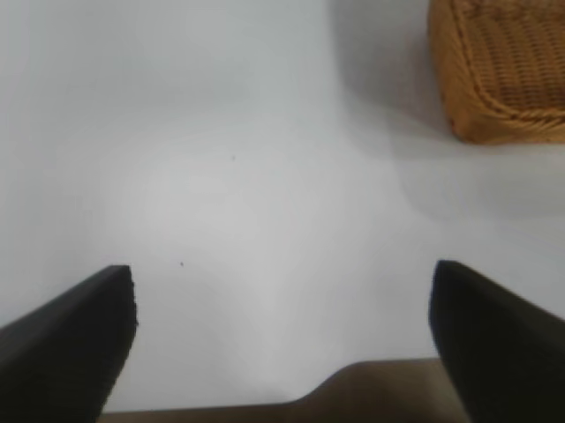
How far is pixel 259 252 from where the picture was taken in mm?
348

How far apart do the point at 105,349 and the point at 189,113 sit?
305mm

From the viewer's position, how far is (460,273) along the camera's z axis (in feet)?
0.359

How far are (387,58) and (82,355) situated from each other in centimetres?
39.4

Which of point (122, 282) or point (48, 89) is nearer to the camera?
point (122, 282)

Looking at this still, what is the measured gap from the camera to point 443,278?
4.55 inches

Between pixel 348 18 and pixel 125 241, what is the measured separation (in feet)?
0.953

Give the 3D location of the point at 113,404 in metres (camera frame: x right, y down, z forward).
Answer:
(-0.115, 0.135, 0.302)

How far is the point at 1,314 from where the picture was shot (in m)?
0.317

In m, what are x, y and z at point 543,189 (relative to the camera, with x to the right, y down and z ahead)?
(0.217, -0.009, 0.390)

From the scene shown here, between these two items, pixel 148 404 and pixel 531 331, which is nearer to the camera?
pixel 531 331

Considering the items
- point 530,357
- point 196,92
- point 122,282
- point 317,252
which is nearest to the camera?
point 530,357

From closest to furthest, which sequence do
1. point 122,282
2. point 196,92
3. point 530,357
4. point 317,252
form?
point 530,357 < point 122,282 < point 317,252 < point 196,92

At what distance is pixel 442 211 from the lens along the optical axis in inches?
14.76

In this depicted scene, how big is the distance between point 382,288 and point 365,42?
0.232 metres

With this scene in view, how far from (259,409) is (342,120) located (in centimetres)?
23.9

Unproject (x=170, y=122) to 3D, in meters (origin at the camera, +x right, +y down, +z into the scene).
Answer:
(-0.098, -0.064, 0.383)

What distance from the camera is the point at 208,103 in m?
0.393

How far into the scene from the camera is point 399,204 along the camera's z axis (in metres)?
0.374

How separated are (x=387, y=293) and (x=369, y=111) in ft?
0.526

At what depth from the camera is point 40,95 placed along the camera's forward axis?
382 millimetres

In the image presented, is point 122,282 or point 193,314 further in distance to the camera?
point 193,314

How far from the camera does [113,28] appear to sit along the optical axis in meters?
0.413
